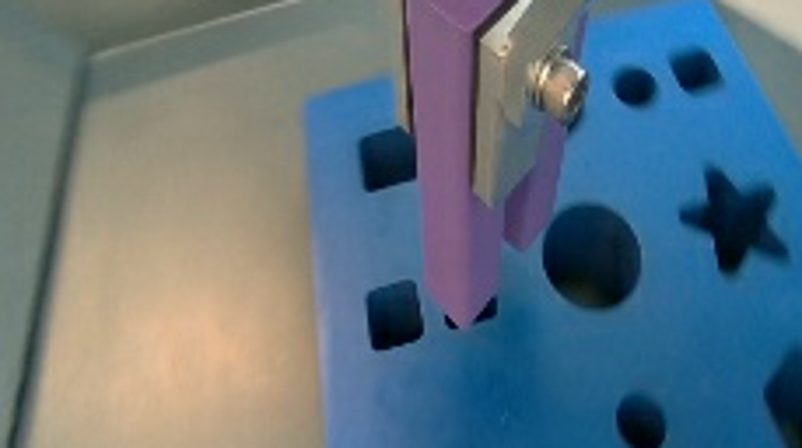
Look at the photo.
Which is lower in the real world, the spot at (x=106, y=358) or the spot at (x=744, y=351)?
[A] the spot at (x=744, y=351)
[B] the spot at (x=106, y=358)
[B]
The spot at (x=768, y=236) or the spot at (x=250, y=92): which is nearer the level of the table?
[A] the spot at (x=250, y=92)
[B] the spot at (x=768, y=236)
[A]
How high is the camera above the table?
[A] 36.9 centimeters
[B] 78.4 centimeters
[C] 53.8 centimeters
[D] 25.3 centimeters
[D]
